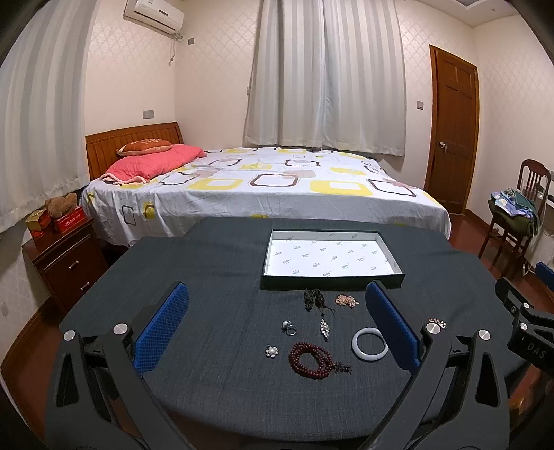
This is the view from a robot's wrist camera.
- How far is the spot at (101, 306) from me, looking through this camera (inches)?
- It's 13.7 inches away.
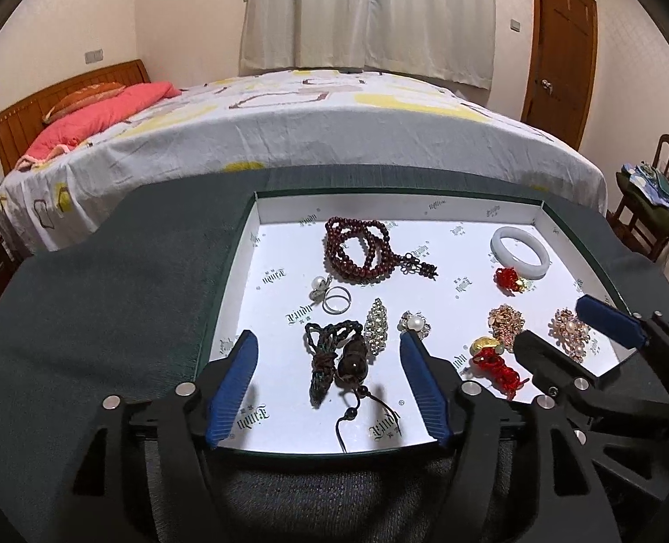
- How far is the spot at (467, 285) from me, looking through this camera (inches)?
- It's 7.8 inches away.
